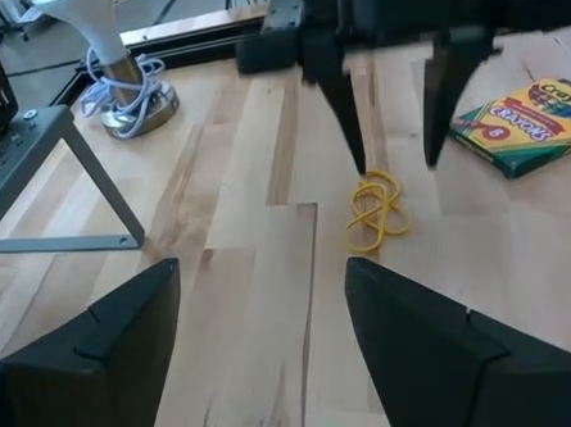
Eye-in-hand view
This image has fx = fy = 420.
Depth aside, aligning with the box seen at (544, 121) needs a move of 8.9 inches to the right and 0.2 inches up.
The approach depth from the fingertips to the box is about 8.4 inches.
